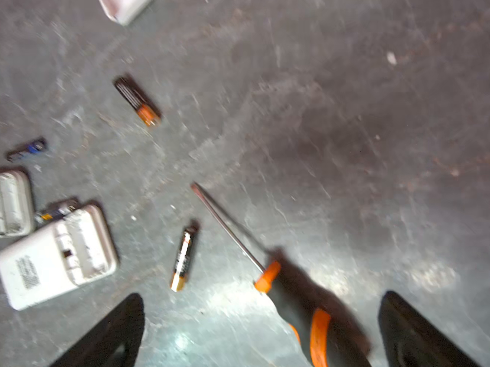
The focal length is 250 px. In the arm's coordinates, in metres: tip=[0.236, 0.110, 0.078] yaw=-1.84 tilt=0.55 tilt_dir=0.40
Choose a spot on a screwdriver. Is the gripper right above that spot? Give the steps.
Screwdriver: pixel (330, 351)
Where the gripper would land: (293, 246)
Error right in the image ~ 0.025 m
Error up in the image ~ -0.044 m
Image right, in the arm's axes = (cos(yaw), sin(yaw)) = (cos(-1.84), sin(-1.84)) = (-0.266, -0.964)
Image up, in the arm's axes = (-sin(yaw), cos(yaw)) = (0.964, -0.266)
Move = error right * image right + error up * image up = 0.025 * (-0.266, -0.964) + (-0.044) * (0.964, -0.266) = (-0.049, -0.012) m
Goal = tip + move = (0.236, 0.110) + (-0.049, -0.012) = (0.187, 0.098) m
Length of the move = sqrt((-0.049)**2 + (-0.012)**2) = 0.050 m
Lined up (within 0.02 m)? 0.050 >= 0.02, so no
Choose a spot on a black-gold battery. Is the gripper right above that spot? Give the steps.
Black-gold battery: pixel (184, 254)
Where the gripper would land: (293, 246)
Error right in the image ~ -0.074 m
Error up in the image ~ -0.010 m
Image right, in the arm's axes = (cos(yaw), sin(yaw)) = (cos(-1.84), sin(-1.84)) = (-0.266, -0.964)
Image up, in the arm's axes = (-sin(yaw), cos(yaw)) = (0.964, -0.266)
Move = error right * image right + error up * image up = -0.074 * (-0.266, -0.964) + (-0.010) * (0.964, -0.266) = (0.010, 0.074) m
Goal = tip + move = (0.236, 0.110) + (0.010, 0.074) = (0.246, 0.184) m
Length of the move = sqrt(0.010**2 + 0.074**2) = 0.075 m
Lined up (within 0.02 m)? 0.075 >= 0.02, so no
